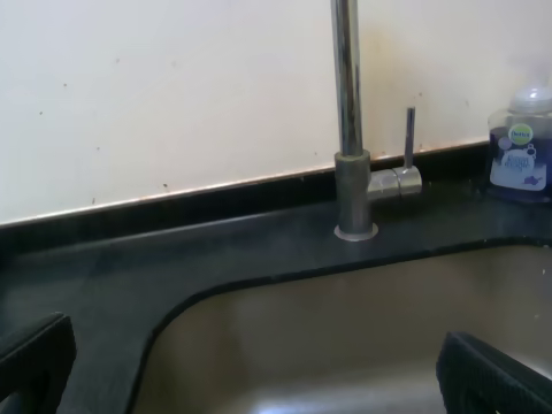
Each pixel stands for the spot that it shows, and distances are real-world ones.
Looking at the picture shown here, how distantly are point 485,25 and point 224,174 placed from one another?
0.370m

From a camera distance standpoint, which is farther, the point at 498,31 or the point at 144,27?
the point at 498,31

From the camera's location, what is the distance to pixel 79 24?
407 millimetres

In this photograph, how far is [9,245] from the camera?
19.18 inches

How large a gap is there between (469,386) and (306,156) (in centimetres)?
42.1

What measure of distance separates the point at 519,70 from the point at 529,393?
548 millimetres

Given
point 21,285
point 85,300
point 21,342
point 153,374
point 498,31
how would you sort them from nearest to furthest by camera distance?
1. point 21,342
2. point 153,374
3. point 85,300
4. point 21,285
5. point 498,31

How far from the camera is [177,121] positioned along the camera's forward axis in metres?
0.460

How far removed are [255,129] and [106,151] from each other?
0.191m

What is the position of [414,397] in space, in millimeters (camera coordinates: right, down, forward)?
(163, 224, 448)

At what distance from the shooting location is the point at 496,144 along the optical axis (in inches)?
19.01

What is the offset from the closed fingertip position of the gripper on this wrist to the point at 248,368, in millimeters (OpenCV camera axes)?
(-27, 151, 333)

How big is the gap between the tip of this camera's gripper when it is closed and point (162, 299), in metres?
0.311

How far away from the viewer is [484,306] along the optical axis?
0.434 metres

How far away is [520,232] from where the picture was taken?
415 millimetres

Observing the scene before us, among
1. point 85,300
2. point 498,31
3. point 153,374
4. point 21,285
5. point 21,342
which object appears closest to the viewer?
point 21,342

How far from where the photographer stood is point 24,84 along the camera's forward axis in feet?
1.393

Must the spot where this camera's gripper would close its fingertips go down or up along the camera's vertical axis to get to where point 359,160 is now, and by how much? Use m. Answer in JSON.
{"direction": "up", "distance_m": 0.085}

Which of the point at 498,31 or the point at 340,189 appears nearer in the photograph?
the point at 340,189

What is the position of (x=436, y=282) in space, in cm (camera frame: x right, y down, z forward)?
(17.3, 8.2, 41.7)

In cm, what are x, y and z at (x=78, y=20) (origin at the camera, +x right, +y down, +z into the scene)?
(-21.9, -20.7, 40.5)

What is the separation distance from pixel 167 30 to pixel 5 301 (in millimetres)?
362

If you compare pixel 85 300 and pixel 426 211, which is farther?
pixel 426 211

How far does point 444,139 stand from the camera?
20.74 inches

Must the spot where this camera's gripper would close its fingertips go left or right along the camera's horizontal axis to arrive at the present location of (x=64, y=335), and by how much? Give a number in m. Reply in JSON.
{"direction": "left", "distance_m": 0.048}

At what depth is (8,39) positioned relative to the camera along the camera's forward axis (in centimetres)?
40.5

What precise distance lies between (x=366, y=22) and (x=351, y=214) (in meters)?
0.230
